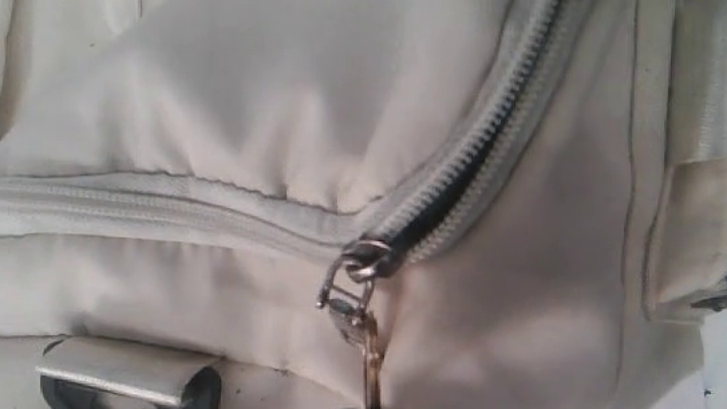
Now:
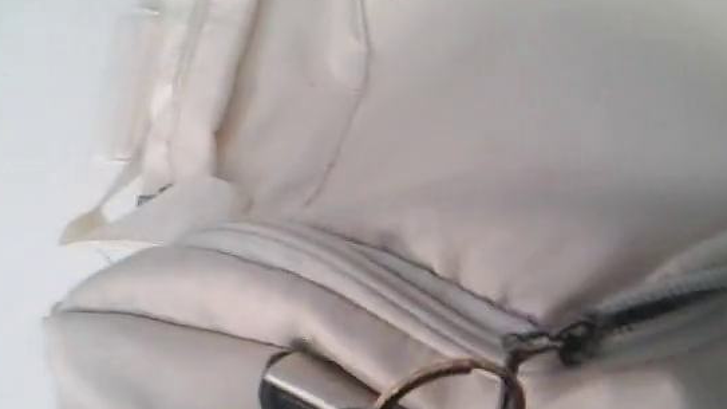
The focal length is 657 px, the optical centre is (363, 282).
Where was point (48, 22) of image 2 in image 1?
out of view
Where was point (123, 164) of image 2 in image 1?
out of view
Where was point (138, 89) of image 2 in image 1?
out of view
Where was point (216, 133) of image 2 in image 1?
out of view
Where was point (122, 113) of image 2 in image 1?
out of view
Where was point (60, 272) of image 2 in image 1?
out of view
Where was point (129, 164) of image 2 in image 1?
out of view
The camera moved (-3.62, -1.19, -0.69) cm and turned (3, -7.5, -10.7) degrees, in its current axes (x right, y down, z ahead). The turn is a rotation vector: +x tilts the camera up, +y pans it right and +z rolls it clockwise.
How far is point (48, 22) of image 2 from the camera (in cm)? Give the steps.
In image 1: out of view, so can't triangulate
Depth ≈ 52.0 cm
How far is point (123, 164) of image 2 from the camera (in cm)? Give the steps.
In image 1: out of view, so can't triangulate
Depth ≈ 45.4 cm
